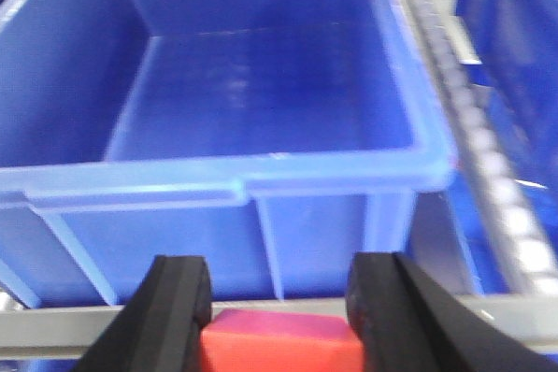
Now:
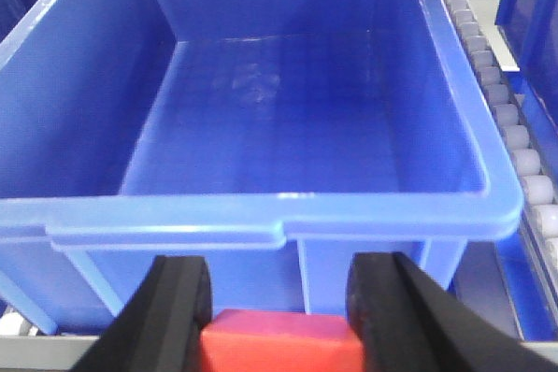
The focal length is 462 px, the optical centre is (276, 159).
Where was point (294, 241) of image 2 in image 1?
[256, 200]
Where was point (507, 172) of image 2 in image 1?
[440, 131]
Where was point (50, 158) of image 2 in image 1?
[29, 143]
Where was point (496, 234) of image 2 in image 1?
[427, 183]
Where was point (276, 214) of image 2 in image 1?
[236, 173]
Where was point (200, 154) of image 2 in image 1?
[175, 141]
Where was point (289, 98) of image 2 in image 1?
[260, 87]
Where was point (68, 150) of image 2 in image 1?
[47, 137]
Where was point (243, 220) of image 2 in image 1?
[207, 179]
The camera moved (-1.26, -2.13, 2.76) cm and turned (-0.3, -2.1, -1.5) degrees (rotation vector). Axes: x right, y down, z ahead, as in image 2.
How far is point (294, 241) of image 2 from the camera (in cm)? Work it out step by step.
Match in image 1: (256, 200)
Lens distortion: small
With the camera's turn undone = (256, 200) rotated by (0.3, 2.1, 1.5) degrees = (272, 197)
Disparity in y = 197 - 241 = -44 px
Pixels from centre = 197 - 159 = 38 px
Depth = (focal length * move down - pixels from centre * move ahead) / disparity = (462 * (-2.13) - 38 * 2.76) / (-44) = (-984.06 - 104.88) / (-44) = -1088.94 / (-44) = 24.7 cm
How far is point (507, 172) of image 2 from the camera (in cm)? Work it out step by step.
Match in image 1: (440, 131)
Lens distortion: small
With the camera's turn undone = (440, 131) rotated by (0.3, 2.1, 1.5) degrees = (460, 133)
Disparity in x = 460 - 507 = -47 px
Pixels from centre = 460 - 276 = 184 px
Depth = (focal length * move right - pixels from centre * move ahead) / disparity = (462 * (-1.26) - 184 * 2.76) / (-47) = (-582.12 - 507.84) / (-47) = -1089.96 / (-47) = 23.2 cm
